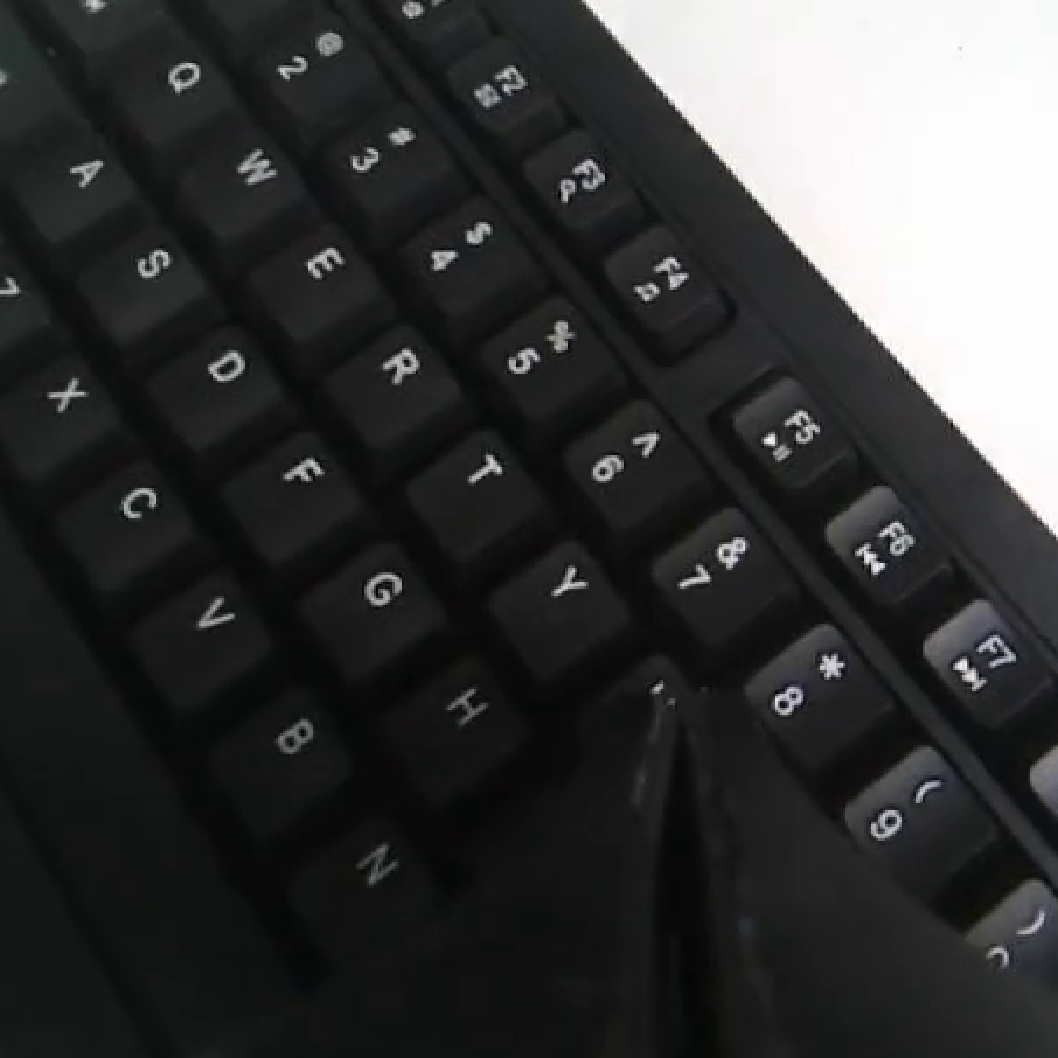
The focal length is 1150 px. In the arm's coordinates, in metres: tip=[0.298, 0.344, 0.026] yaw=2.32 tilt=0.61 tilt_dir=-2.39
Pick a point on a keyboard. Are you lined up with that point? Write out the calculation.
Keyboard: at (391, 414)
Spot straight below the gripper: (671, 833)
Gap right in the image: about -0.038 m
Gap up in the image: about 0.053 m
Image right, in the arm's axes = (cos(yaw), sin(yaw)) = (cos(2.32), sin(2.32)) = (-0.681, 0.732)
Image up, in the arm's axes = (-sin(yaw), cos(yaw)) = (-0.732, -0.681)
Move = gap right * image right + gap up * image up = -0.038 * (-0.681, 0.732) + 0.053 * (-0.732, -0.681) = (-0.013, -0.064) m
Target = tip + move = (0.298, 0.344) + (-0.013, -0.064) = (0.285, 0.280) m
Length of the move = sqrt((-0.013)^2 + (-0.064)^2) = 0.065 m
Lined up (within 0.02 m)? 0.065 >= 0.02, so no
